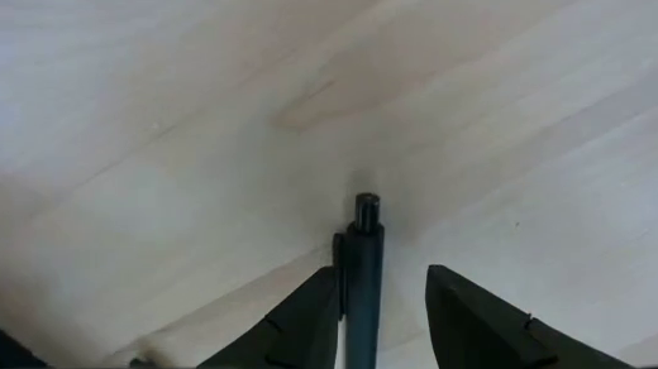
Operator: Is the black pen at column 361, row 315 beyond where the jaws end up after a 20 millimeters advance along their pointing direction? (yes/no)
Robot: no
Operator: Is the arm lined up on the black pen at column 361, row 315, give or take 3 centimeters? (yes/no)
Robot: yes
